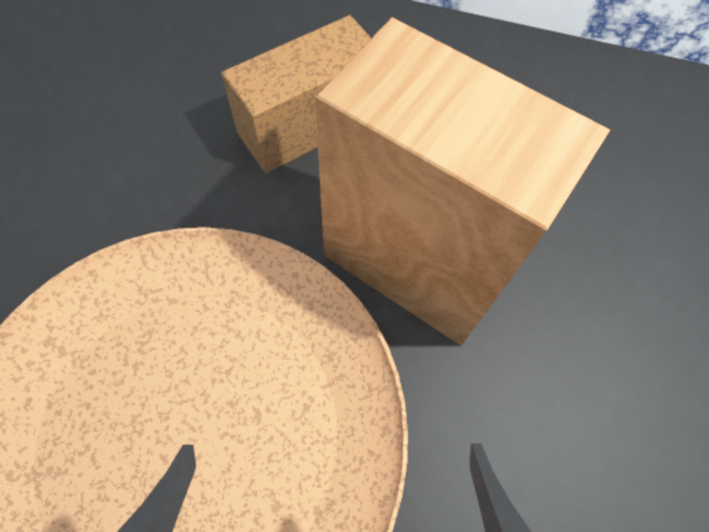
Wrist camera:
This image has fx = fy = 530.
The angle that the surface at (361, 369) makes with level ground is 29°.
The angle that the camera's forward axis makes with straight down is 25°.
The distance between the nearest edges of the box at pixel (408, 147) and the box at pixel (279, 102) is 5.1 cm.
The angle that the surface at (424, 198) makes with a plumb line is 0°.
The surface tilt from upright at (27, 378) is 64°.
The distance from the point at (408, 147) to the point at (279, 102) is 13.3 cm.
